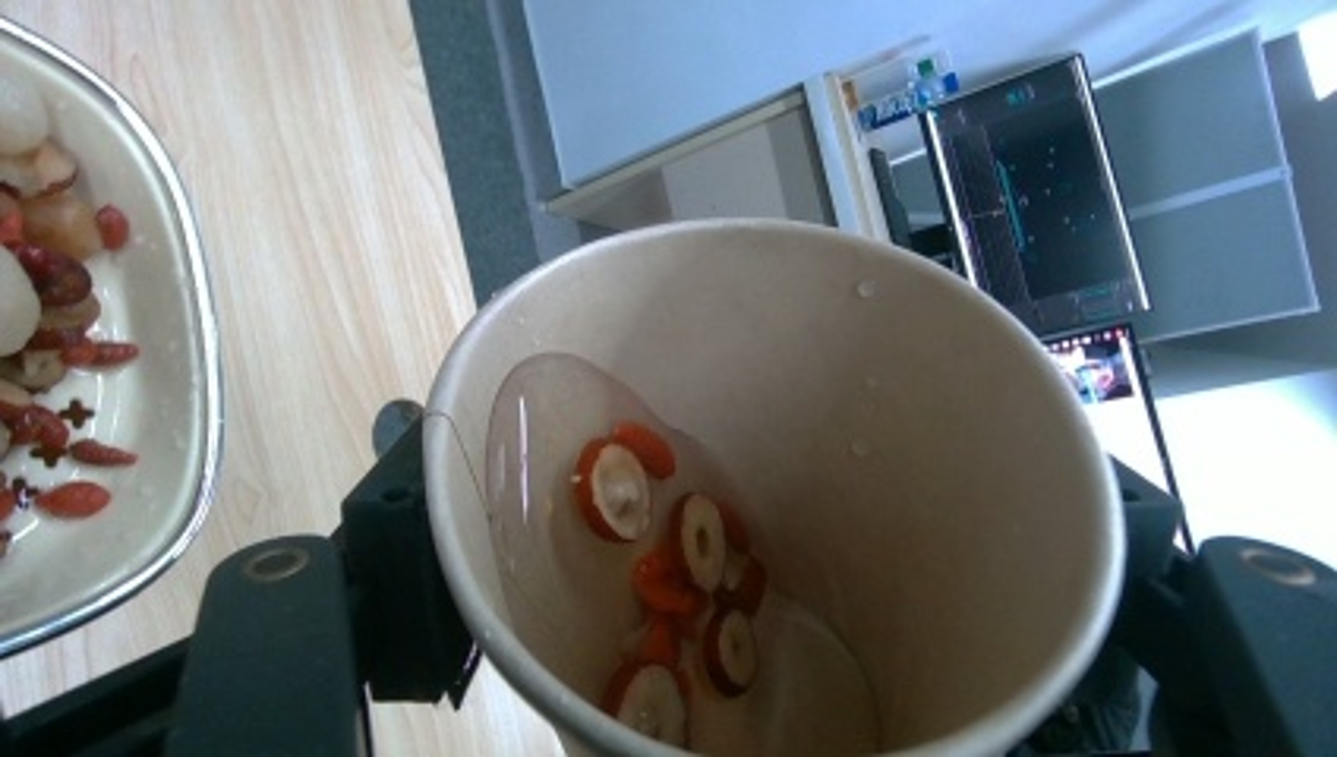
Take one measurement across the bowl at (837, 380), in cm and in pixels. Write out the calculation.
True span ~ 7.1 cm
Edge pixels: (430, 487), (1114, 487)
Span in pixels = 1114 - 430 = 684 px
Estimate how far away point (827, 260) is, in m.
0.103
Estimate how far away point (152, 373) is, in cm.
18.2
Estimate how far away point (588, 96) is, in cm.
159.0
